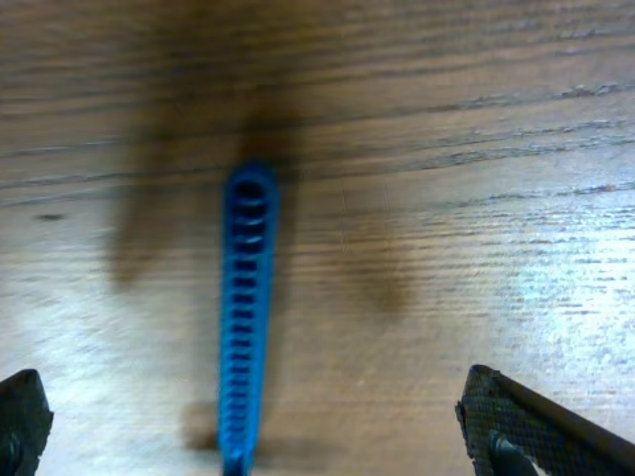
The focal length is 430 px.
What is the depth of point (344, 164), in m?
0.09
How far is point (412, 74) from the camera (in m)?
0.08
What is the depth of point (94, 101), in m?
0.09
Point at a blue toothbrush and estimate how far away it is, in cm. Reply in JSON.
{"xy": [252, 197], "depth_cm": 8.6}
